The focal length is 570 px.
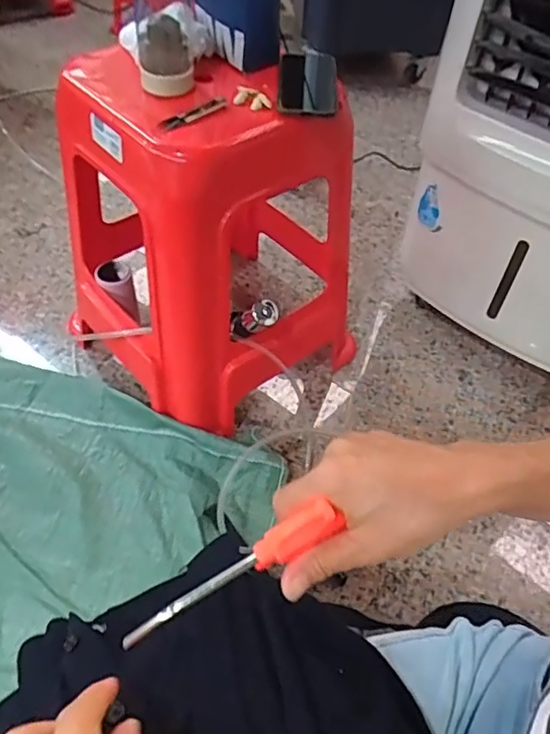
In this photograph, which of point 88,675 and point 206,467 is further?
point 206,467

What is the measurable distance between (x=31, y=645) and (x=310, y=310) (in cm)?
60.1

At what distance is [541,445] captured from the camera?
1.165ft

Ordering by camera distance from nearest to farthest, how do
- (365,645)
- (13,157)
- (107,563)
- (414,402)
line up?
1. (365,645)
2. (107,563)
3. (414,402)
4. (13,157)

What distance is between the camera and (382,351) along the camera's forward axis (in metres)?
1.119

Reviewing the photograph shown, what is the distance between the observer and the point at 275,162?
769 mm

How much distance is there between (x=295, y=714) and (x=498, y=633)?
0.215 metres

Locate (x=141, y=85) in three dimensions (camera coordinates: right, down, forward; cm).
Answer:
(-16.4, -34.5, 70.2)

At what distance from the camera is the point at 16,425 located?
95.2 centimetres

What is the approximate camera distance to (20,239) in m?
1.263

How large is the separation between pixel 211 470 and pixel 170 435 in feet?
0.289

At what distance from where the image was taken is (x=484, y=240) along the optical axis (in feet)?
3.047

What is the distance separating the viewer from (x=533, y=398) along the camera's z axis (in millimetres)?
1062

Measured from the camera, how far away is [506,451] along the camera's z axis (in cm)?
34.4

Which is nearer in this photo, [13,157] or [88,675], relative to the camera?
[88,675]

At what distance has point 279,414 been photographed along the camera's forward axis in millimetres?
1014

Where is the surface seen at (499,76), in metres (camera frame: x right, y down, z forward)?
(0.314, -0.408, 0.804)

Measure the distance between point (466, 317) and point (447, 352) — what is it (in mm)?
86

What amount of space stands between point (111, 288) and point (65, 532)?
1.275 ft

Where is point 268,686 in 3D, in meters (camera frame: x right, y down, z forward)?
(-0.004, 0.191, 0.342)

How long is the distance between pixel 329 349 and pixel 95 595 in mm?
577

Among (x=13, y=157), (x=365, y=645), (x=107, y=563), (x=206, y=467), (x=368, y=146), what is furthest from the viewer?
(x=368, y=146)
